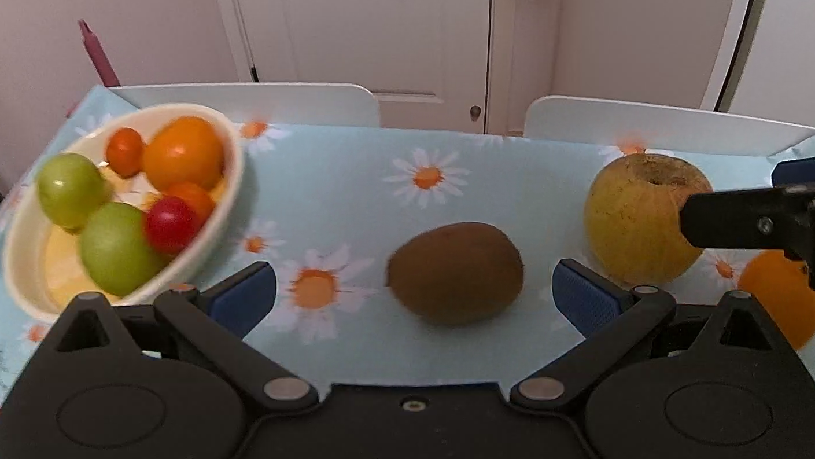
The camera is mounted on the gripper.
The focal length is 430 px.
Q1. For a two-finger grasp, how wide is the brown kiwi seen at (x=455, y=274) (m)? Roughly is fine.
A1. 0.06 m

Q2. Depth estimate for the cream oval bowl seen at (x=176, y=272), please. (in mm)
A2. 186 mm

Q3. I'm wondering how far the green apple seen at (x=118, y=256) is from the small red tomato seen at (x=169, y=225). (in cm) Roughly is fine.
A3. 4 cm

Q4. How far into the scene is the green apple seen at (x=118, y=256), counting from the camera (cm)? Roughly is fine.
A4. 18 cm

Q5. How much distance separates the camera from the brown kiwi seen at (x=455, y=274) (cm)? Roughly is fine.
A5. 18 cm

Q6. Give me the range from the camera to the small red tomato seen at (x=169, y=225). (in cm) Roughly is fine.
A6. 19 cm

